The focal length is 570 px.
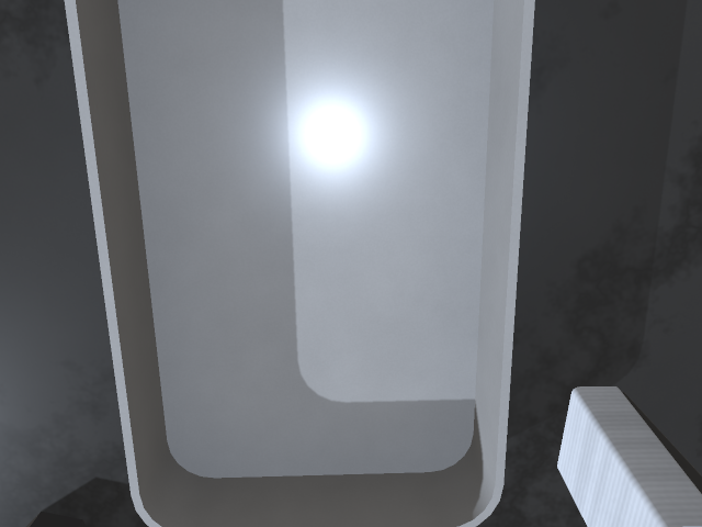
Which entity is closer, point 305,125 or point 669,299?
point 305,125

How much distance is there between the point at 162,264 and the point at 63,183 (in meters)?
0.048

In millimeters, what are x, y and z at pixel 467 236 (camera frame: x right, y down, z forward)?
(46, -11, 222)

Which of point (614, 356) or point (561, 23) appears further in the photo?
point (614, 356)

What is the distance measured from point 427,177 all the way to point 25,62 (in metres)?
0.152

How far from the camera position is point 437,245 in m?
0.223

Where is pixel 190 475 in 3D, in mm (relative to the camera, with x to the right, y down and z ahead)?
(-69, 91, 244)

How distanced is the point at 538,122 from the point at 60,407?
226 mm

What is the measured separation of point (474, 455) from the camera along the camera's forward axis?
0.239 meters

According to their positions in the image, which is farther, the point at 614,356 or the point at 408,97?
the point at 614,356

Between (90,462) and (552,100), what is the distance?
24.2cm

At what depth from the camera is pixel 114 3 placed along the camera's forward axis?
0.194 meters

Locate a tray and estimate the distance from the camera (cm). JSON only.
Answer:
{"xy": [308, 251], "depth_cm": 22.2}

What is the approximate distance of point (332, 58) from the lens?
20.4 cm

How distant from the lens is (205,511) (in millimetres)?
227

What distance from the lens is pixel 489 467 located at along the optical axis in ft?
0.717

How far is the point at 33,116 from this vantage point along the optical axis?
20.9 cm

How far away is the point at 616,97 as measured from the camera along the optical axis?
212mm
